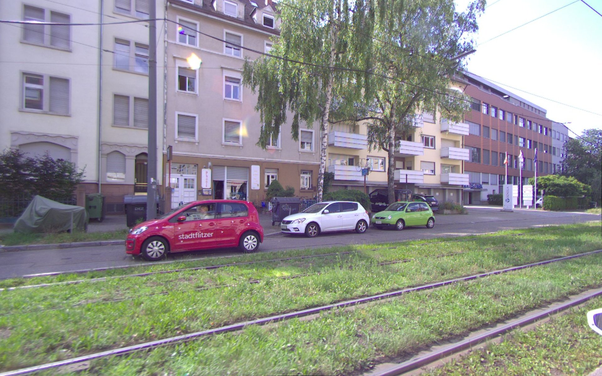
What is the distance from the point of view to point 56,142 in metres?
16.9

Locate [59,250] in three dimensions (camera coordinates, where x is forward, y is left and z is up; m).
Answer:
(8.54, 6.74, -1.61)

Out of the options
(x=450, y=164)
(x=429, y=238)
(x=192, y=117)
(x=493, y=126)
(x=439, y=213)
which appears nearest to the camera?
(x=429, y=238)

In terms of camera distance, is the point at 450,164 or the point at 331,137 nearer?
the point at 331,137

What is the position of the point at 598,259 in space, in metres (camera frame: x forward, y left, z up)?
(6.83, -6.54, -1.48)

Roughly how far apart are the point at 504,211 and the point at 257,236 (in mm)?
29083

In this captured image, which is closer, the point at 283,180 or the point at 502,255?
the point at 502,255

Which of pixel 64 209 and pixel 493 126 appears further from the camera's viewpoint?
pixel 493 126

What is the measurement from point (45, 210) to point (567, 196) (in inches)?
1993

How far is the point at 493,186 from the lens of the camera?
198ft

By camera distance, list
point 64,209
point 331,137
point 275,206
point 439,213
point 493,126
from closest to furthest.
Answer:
point 64,209 → point 275,206 → point 439,213 → point 331,137 → point 493,126

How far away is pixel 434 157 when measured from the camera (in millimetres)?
34982

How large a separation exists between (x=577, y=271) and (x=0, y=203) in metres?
18.7

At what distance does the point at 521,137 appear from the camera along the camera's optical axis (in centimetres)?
6942

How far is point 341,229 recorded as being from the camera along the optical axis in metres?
14.8

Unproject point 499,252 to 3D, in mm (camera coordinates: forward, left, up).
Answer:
(7543, -4797, -1454)

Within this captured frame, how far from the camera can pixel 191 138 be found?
21626 mm

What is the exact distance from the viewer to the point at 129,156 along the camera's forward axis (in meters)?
19.7

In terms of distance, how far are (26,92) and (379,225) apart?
74.6ft

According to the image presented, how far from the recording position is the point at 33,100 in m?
20.0

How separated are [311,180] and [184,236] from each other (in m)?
19.4

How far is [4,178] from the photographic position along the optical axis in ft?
41.7

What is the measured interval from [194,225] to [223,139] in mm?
16082
